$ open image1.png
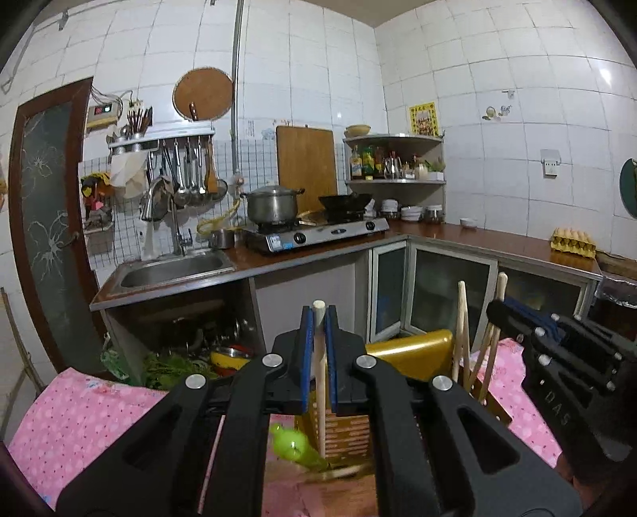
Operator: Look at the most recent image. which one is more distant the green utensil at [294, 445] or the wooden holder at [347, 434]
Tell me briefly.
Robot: The wooden holder.
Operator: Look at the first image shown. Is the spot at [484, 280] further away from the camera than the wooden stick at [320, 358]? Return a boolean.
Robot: true
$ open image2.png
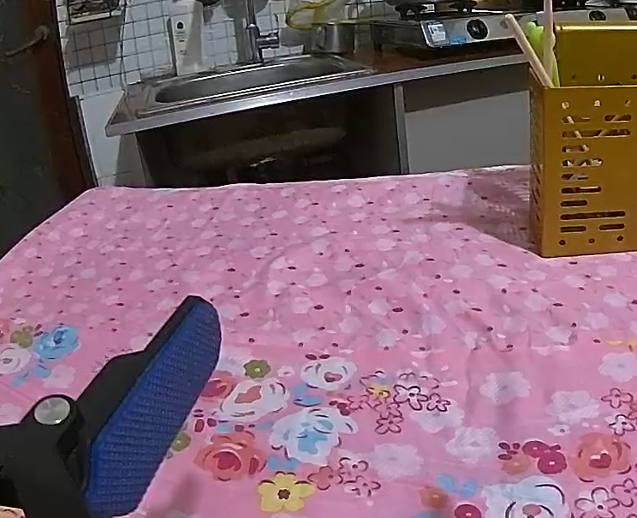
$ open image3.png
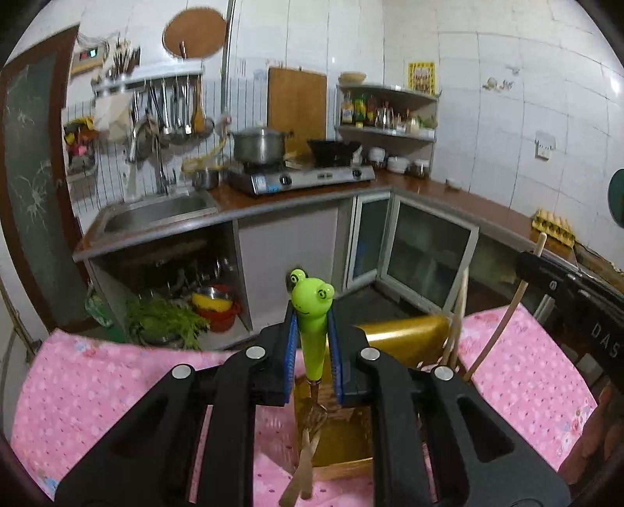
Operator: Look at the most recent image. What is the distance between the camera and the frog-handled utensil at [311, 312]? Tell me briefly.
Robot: About 10.4 centimetres.
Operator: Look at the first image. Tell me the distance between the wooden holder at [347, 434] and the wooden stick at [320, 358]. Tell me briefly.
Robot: Roughly 12.9 centimetres.
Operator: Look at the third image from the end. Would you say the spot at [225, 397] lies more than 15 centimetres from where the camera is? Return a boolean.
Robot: false
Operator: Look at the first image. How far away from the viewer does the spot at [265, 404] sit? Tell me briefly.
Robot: 6.2 centimetres, roughly.
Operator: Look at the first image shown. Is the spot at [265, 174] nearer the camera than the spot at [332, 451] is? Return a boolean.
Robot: false
